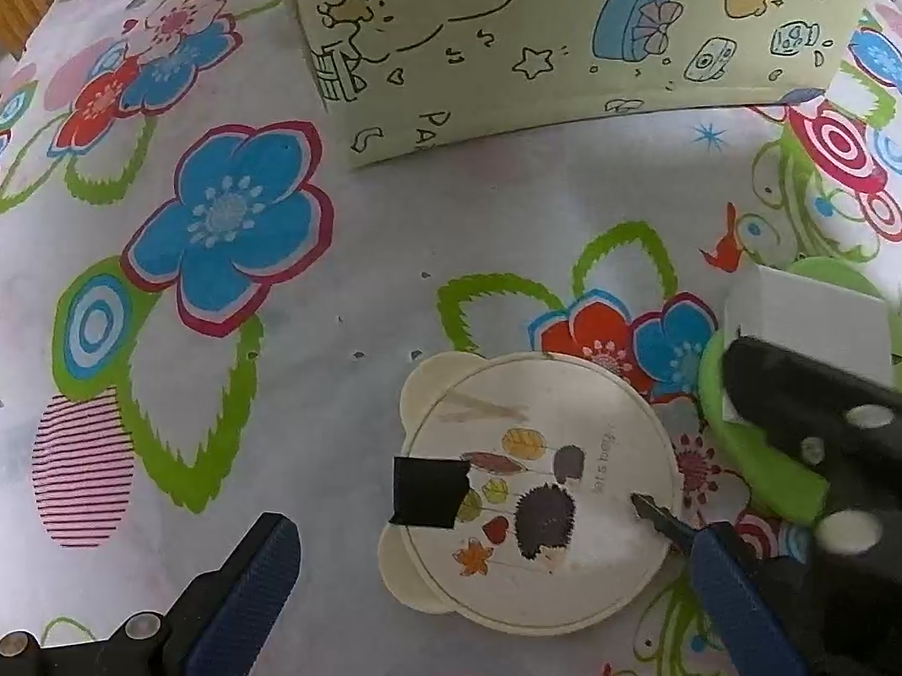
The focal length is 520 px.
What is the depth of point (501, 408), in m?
0.133
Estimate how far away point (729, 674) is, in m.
0.119
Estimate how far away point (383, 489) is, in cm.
13.5
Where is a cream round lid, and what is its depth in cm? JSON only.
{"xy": [550, 550], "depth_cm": 12.3}
